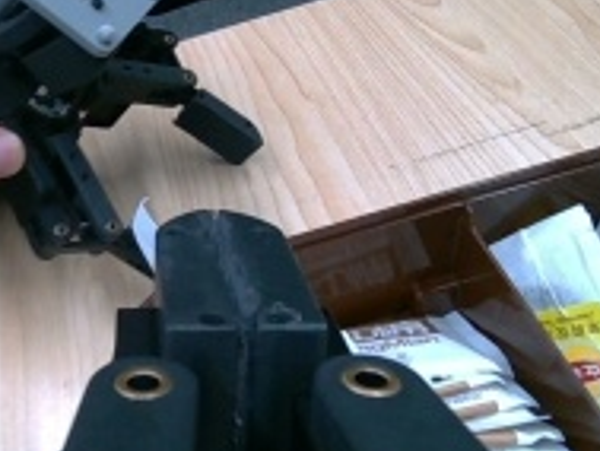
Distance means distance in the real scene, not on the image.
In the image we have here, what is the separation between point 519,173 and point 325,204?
100 mm

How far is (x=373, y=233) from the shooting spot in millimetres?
236

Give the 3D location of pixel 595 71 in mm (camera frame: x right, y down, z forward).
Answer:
(139, -75, 368)

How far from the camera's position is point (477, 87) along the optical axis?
368mm

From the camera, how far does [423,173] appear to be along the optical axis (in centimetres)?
33.2

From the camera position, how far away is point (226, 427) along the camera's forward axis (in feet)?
0.270

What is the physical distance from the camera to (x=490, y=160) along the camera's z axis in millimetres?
335

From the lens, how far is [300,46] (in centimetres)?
40.4

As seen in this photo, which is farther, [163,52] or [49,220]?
[163,52]

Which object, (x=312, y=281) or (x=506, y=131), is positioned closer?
(x=312, y=281)

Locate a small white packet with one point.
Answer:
(144, 223)

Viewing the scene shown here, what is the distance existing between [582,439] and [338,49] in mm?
254

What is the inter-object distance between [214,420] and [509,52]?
1.124 ft

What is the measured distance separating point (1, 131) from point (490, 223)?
0.176m

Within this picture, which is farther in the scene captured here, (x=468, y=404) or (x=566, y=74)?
(x=566, y=74)

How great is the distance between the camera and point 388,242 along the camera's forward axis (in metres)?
0.243

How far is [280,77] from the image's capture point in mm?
388

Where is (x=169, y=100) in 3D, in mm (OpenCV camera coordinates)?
(-60, -58, 313)
